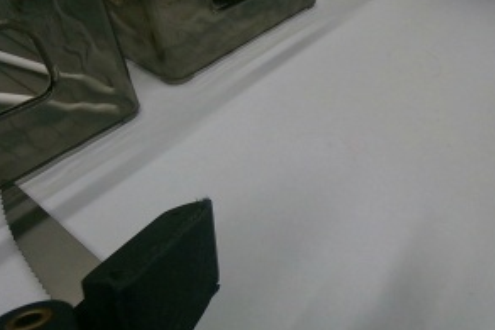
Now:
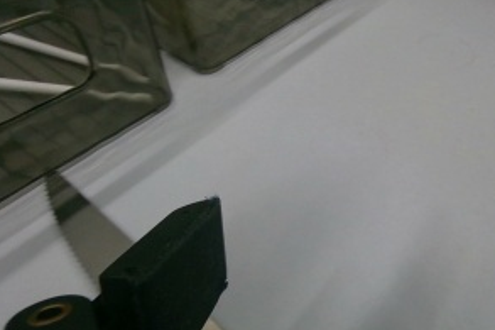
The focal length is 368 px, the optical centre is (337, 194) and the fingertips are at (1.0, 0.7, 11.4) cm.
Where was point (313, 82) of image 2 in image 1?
[283, 92]
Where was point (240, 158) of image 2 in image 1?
[210, 168]
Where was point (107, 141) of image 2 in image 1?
[69, 153]
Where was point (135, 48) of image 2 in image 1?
[100, 58]
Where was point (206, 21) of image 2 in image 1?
[175, 31]
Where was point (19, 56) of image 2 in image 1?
out of view
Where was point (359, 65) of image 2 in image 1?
[329, 76]
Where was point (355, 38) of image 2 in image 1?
[326, 50]
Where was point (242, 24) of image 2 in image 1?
[212, 35]
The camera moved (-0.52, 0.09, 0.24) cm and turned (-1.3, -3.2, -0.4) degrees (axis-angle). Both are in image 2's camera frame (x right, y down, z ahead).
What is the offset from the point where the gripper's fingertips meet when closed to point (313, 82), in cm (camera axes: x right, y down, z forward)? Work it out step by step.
Match in image 1: (283, 92)
Lens distortion: small
Corrected for the turn = (283, 92) rotated by (1.3, 3.2, 0.4) degrees = (304, 83)
Disparity in x = 304 - 313 = -9 px, too small to triangulate
Depth ≈ 22.0 cm
Right of the camera = (x - centre x) · depth / focal length = (313 - 337) · 22.0 / 368 = -1.4 cm
Down from the camera = (y - centre y) · depth / focal length = (82 - 194) · 22.0 / 368 = -6.7 cm
Offset = (right, down, depth) - fingertips = (-1.4, -6.7, 22.0) - (1.0, 0.7, 11.4) = (-2.4, -7.4, 10.6) cm
Between the fingers? no
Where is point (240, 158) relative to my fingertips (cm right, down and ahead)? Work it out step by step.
Match in image 1: (210, 168)
Lens distortion: small
Corrected for the turn = (210, 168) rotated by (1.3, 3.2, 0.4) degrees = (233, 159)
Disparity in x = 233 - 240 = -7 px, too small to triangulate
Depth ≈ 18.1 cm
Right of the camera = (x - centre x) · depth / focal length = (240 - 337) · 18.1 / 368 = -4.8 cm
Down from the camera = (y - centre y) · depth / focal length = (158 - 194) · 18.1 / 368 = -1.8 cm
Offset = (right, down, depth) - fingertips = (-4.8, -1.8, 18.1) - (1.0, 0.7, 11.4) = (-5.8, -2.5, 6.7) cm
Between the fingers? no
